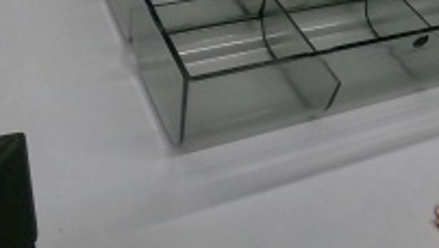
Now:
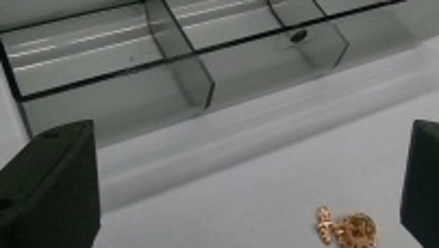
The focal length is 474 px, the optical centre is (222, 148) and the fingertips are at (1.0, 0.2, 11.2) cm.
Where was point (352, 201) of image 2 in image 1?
out of view
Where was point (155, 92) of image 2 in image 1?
[276, 93]
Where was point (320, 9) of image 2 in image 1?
[427, 24]
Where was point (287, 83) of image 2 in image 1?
[393, 94]
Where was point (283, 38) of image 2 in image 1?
[403, 43]
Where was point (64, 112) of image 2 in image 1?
[215, 97]
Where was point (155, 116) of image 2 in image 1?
[277, 115]
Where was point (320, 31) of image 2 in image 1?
[435, 40]
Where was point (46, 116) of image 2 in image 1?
[202, 99]
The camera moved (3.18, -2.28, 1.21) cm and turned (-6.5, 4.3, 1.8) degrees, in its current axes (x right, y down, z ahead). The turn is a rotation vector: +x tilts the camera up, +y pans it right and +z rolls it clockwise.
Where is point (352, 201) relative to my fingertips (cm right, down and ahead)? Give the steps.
In image 1: out of view, so can't triangulate
Estimated depth ≈ 17.5 cm
Right of the camera = (x - centre x) · depth / focal length = (352 - 222) · 17.5 / 474 = 4.8 cm
Down from the camera = (y - centre y) · depth / focal length = (201 - 148) · 17.5 / 474 = 2.0 cm
Offset = (right, down, depth) - fingertips = (4.8, 2.0, 17.5) - (1.0, 0.2, 11.2) = (3.8, 1.8, 6.3) cm
If I closed now, would that point be between the fingertips? no
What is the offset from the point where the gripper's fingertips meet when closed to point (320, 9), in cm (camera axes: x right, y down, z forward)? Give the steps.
In image 1: (427, 24)
Lens distortion: small
With the camera's turn undone = (427, 24) rotated by (6.5, -4.3, -1.8) degrees = (388, -37)
Shift in x = 388 - 320 = 68 px
Pixels from centre = 388 - 222 = 166 px
Depth = (focal length · move right - pixels from centre · move ahead) / shift = (474 · 3.18 - 166 · 1.21) / 68 = (1507.32 - 200.86) / 68 = 1306.46 / 68 = 19.2 cm
Right of the camera = (x - centre x) · depth / focal length = (320 - 222) · 19.2 / 474 = 4.0 cm
Down from the camera = (y - centre y) · depth / focal length = (9 - 148) · 19.2 / 474 = -5.6 cm
Offset = (right, down, depth) - fingertips = (4.0, -5.6, 19.2) - (1.0, 0.2, 11.2) = (3.0, -5.8, 8.0) cm
If I closed now, would that point be between the fingertips? no
